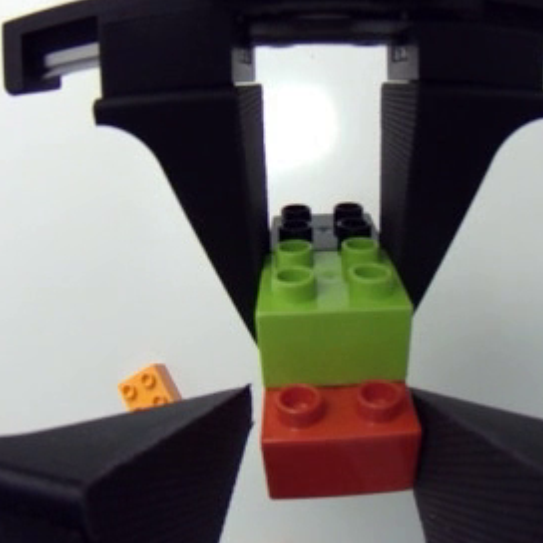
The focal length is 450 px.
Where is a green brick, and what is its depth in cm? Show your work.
Pixel: (334, 304)
Edge pixels: (255, 316), (411, 308)
Size in pixels = √((411 − 255)² + (316 − 308)²) = 156 px
Physical size ≈ 3.1 cm
Distance from the camera = focal length × physical size / size in pixels = 450 × 3.1 / 156 = 8.9 cm
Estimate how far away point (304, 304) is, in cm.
9.1
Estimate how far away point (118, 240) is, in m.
0.311
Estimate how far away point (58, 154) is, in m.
0.330
